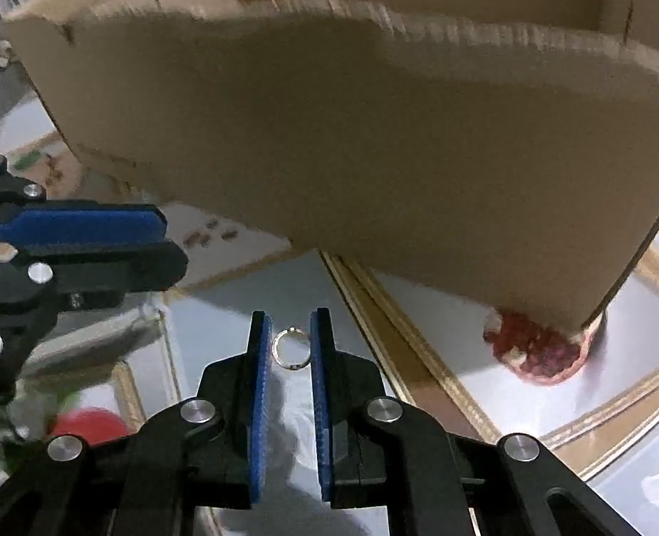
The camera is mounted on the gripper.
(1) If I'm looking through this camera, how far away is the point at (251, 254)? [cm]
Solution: 20.7 cm.
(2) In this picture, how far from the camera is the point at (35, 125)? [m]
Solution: 0.314 m.
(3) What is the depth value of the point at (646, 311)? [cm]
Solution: 16.2 cm.
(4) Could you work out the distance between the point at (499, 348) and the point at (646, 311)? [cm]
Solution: 7.7 cm.
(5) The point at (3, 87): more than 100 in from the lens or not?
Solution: Nope.
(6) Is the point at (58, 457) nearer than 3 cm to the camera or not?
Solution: Nope.
